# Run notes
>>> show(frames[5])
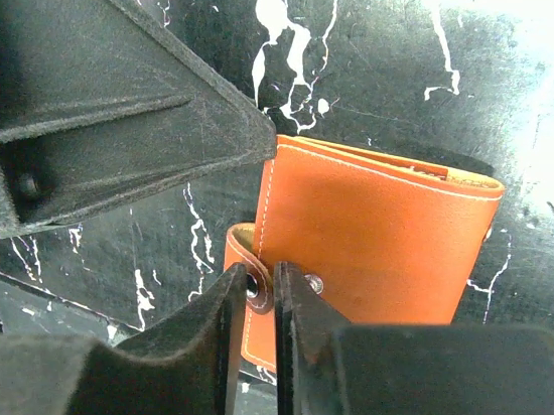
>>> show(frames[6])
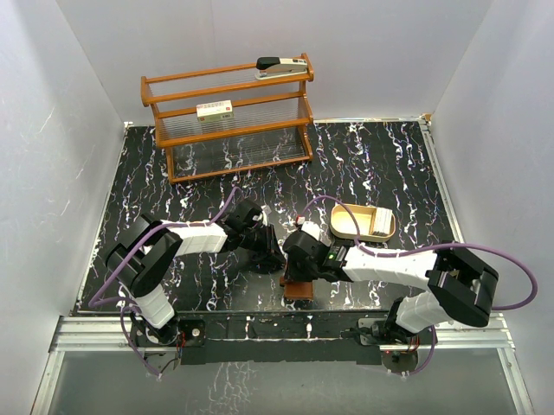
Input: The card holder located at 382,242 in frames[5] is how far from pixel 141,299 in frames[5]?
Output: roughly 0.147 metres
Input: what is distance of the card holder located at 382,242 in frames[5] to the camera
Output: roughly 0.130 metres
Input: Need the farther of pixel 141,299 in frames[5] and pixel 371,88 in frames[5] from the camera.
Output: pixel 141,299 in frames[5]
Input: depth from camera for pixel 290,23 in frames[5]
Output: roughly 0.134 metres
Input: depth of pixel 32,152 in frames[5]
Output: roughly 0.099 metres
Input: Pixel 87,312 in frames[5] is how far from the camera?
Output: roughly 0.249 metres
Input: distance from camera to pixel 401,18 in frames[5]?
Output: roughly 0.121 metres
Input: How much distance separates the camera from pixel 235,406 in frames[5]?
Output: roughly 0.227 metres
